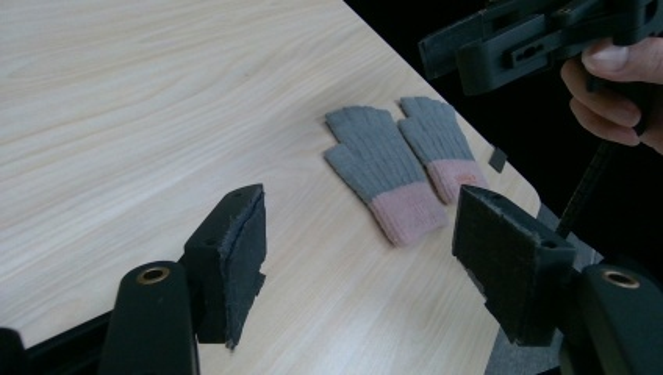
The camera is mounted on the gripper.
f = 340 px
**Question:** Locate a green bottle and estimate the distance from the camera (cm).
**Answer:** Not in this picture.

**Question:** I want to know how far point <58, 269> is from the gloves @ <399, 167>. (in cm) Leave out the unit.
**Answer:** 28.6

